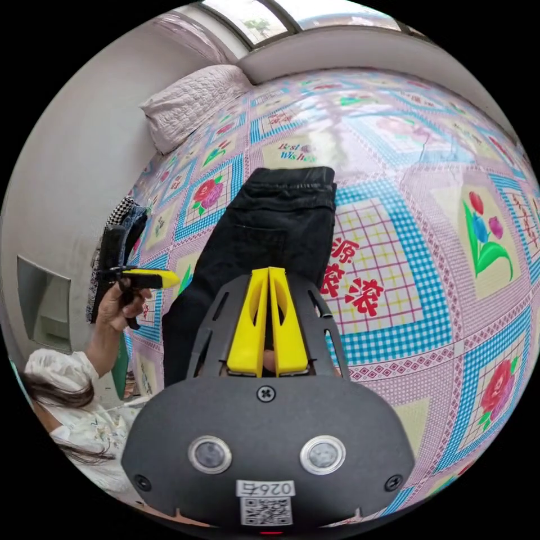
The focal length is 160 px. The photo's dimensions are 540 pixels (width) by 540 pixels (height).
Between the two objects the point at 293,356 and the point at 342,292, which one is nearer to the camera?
the point at 293,356

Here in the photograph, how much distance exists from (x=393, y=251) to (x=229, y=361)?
16.2 centimetres

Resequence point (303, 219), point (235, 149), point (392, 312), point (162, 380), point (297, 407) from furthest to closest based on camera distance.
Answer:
point (235, 149) → point (162, 380) → point (303, 219) → point (392, 312) → point (297, 407)

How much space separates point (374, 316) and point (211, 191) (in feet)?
1.161

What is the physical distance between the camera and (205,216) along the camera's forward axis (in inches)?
11.04

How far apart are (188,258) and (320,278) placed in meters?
0.237

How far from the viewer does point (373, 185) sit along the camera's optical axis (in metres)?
0.148

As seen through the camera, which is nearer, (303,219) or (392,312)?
(392,312)

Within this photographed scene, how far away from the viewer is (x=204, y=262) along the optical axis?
0.701 feet

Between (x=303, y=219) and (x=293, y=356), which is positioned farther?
(x=303, y=219)

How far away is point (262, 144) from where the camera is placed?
27.0 cm

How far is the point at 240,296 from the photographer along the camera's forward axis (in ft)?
0.307

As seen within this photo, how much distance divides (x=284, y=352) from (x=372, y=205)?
0.172 m

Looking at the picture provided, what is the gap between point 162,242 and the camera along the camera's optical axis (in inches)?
13.82

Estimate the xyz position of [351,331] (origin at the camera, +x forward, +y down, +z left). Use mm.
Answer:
(127, 51, -73)

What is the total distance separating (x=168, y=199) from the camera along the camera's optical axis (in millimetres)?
437

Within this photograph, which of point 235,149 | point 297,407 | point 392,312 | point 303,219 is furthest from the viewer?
point 235,149

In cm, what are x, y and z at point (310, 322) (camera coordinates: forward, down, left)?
(7.8, 2.4, -2.1)

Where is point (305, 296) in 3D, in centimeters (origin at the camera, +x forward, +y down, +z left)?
(9.2, 1.3, -2.1)

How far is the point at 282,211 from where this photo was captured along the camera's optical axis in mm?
172

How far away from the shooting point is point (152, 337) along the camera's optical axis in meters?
0.275

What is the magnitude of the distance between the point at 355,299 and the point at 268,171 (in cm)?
20.1

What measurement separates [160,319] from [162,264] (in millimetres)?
126
